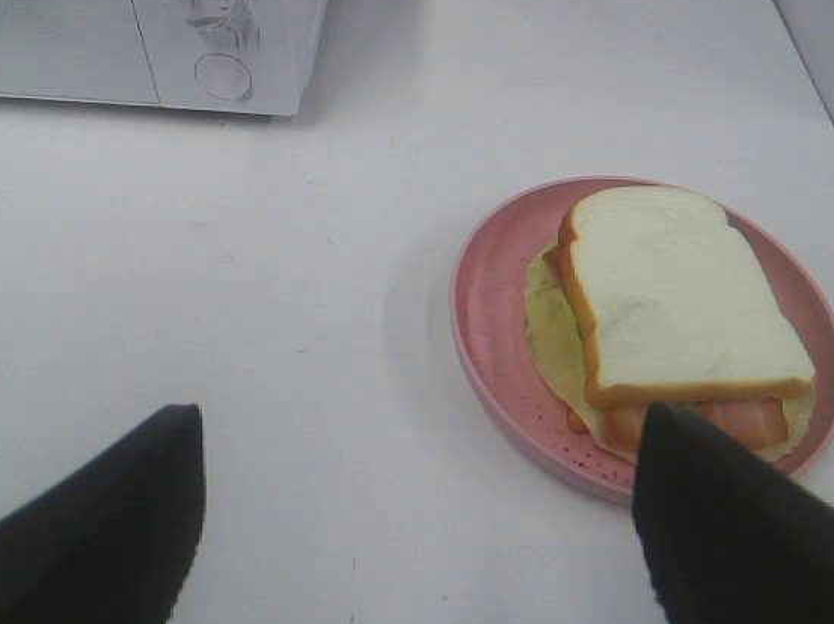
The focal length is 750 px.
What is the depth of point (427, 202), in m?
0.49
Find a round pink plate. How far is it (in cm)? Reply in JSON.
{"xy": [489, 284], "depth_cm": 44.0}
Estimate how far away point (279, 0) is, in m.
0.45
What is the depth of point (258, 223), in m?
0.47
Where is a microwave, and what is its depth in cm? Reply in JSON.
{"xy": [174, 20], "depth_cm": 45.9}
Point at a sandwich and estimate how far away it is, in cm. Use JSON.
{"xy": [650, 303], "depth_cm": 38.6}
